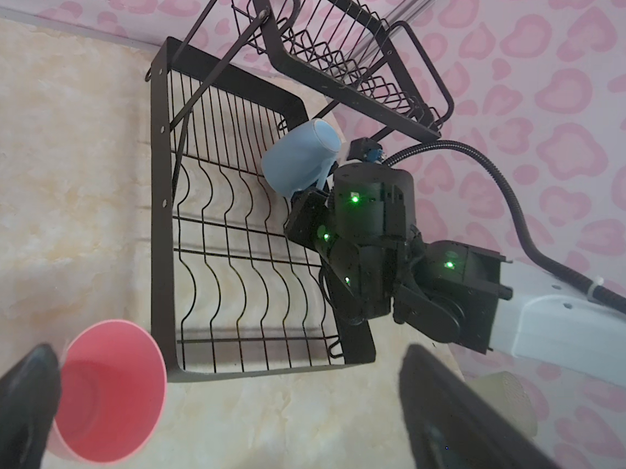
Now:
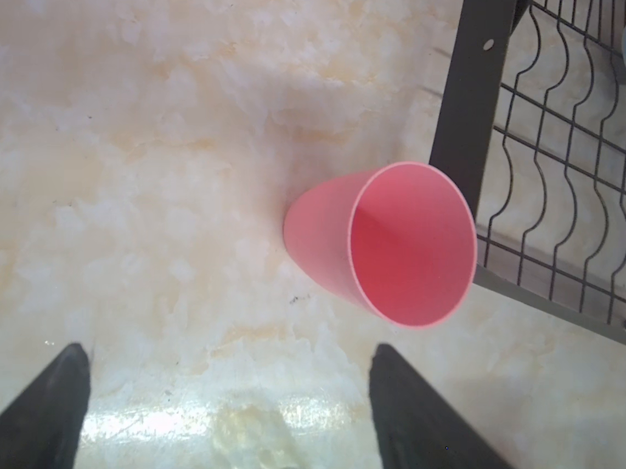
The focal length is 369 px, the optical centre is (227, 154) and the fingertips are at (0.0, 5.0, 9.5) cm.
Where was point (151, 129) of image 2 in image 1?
out of view
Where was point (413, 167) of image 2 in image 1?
[106, 326]
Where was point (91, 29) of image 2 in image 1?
out of view
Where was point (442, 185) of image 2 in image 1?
[132, 334]
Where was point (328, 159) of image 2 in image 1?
[68, 329]
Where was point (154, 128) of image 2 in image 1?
out of view
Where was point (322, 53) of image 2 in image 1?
[46, 240]
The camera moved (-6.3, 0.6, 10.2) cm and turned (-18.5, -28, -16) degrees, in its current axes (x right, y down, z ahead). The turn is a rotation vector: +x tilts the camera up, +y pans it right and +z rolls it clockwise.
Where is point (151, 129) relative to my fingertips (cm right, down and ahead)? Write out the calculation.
Same point in image 1: out of view, so can't triangulate
Depth ≈ 26.4 cm
Right of the camera = (x - centre x) × depth / focal length = (151 - 227) × 26.4 / 369 = -5.4 cm
Down from the camera = (y - centre y) × depth / focal length = (129 - 154) × 26.4 / 369 = -1.8 cm
From the fingertips = (right, down, depth) - fingertips = (-5.4, -1.8, 26.4) - (0.0, 5.0, 9.5) = (-5.4, -6.8, 16.9) cm
Between the fingers? no
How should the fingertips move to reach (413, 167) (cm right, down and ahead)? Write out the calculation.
Same point in image 1: (106, 326)
Lens distortion: small
Without the rotation = (106, 326) rotated by (18.5, 28, 16) degrees = (271, 180)
Disparity in x = 271 - 413 = -142 px
Pixels from centre = 271 - 227 = 44 px
Depth = (focal length × move right - pixels from centre × move ahead) / disparity = (369 × (-6.3) - 44 × 10.2) / (-142) = (-2324.7 - 448.8) / (-142) = -2773.5 / (-142) = 19.5 cm
Right of the camera = (x - centre x) × depth / focal length = (413 - 227) × 19.5 / 369 = 9.8 cm
Down from the camera = (y - centre y) × depth / focal length = (167 - 154) × 19.5 / 369 = 0.7 cm
From the fingertips = (right, down, depth) - fingertips = (9.8, 0.7, 19.5) - (0.0, 5.0, 9.5) = (9.8, -4.3, 10.0) cm
Between the fingers? no
